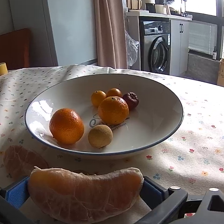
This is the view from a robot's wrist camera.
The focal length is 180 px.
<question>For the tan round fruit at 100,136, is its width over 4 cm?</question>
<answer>no</answer>
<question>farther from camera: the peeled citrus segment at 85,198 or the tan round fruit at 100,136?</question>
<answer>the tan round fruit</answer>
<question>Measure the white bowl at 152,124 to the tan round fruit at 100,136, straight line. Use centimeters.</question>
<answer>7.8 cm</answer>
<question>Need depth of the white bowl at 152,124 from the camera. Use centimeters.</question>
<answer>22.3 cm</answer>
